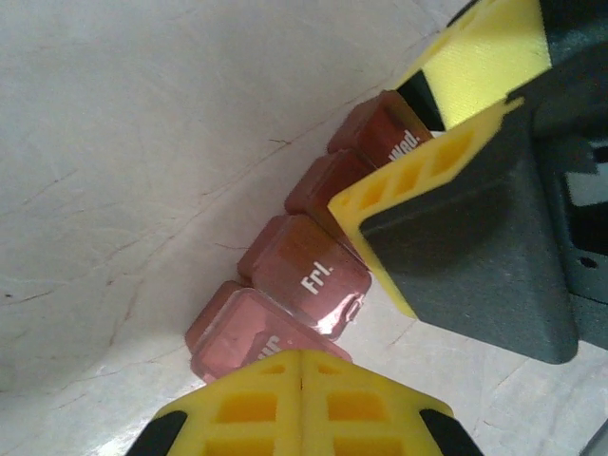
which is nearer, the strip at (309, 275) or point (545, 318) That's point (545, 318).
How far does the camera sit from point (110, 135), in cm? 11.1 cm.
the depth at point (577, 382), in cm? About 24.2 cm from the camera.
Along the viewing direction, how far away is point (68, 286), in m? That's 0.108 m.
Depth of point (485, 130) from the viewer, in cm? The camera is 6.7 cm from point (485, 130).
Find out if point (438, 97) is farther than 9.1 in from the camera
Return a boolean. false
